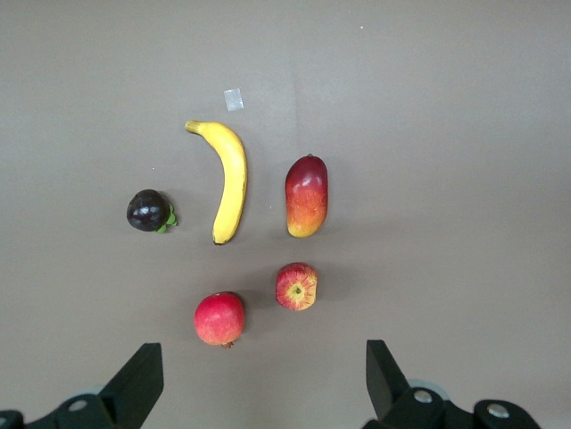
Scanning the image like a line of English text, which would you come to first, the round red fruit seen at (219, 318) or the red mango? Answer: the round red fruit
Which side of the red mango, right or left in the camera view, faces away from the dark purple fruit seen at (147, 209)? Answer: right
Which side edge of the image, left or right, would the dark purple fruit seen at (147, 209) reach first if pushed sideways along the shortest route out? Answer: left
